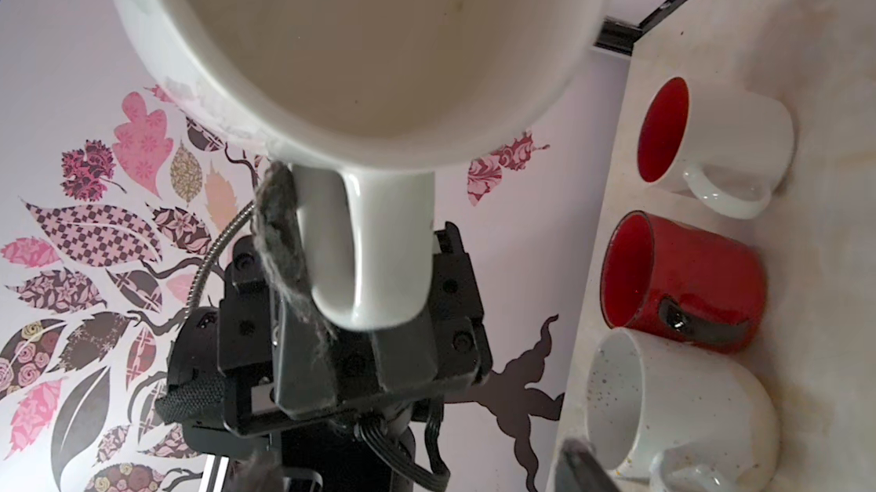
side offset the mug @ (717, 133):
209 mm to the right.
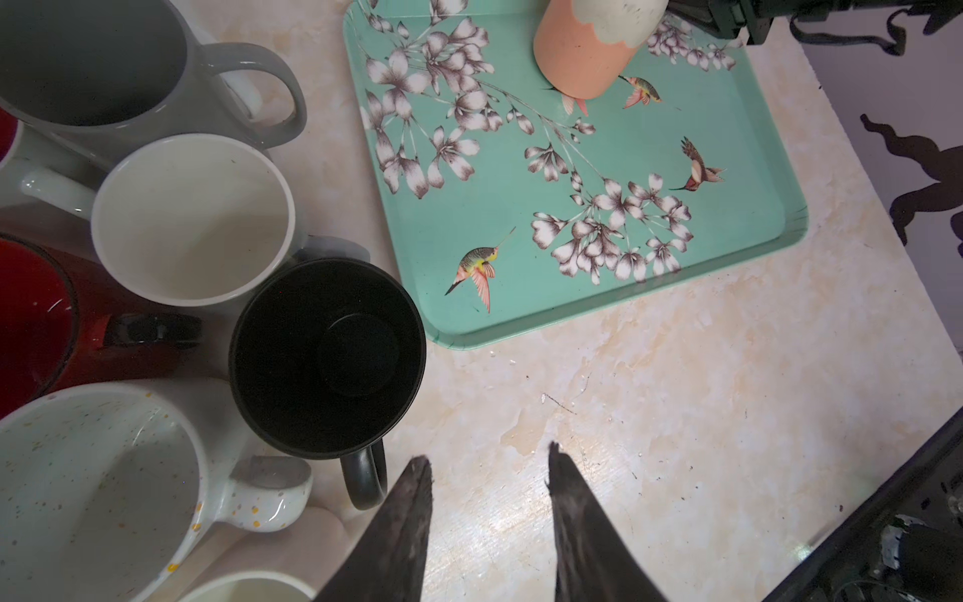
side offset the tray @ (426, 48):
56 mm to the left.
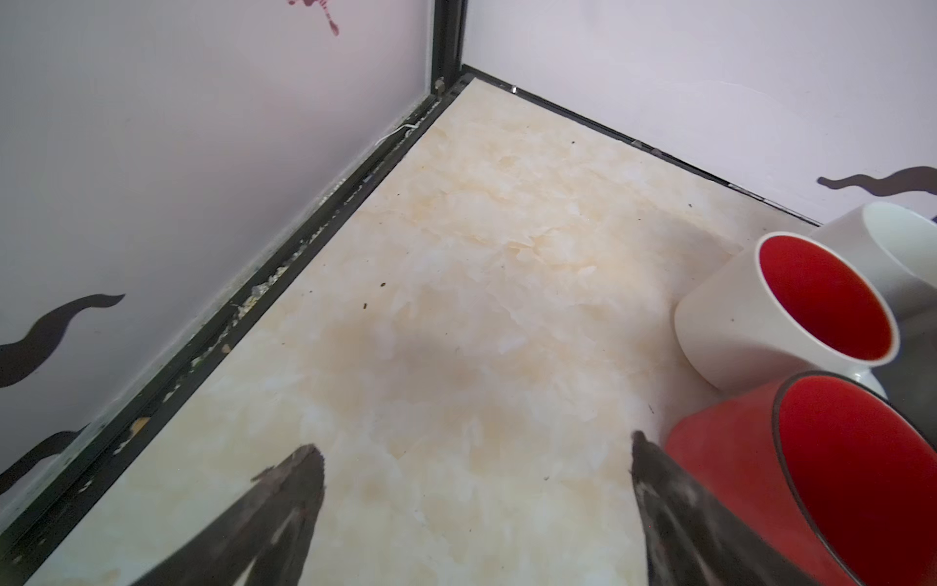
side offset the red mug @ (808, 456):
192 mm to the right.
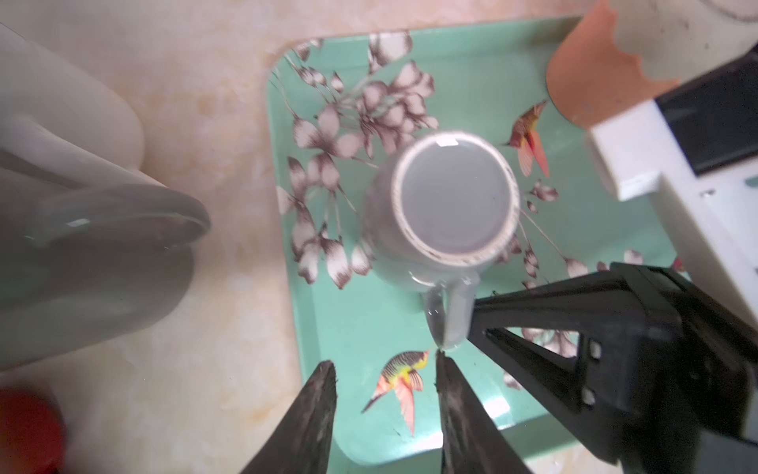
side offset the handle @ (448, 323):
34 mm to the right.
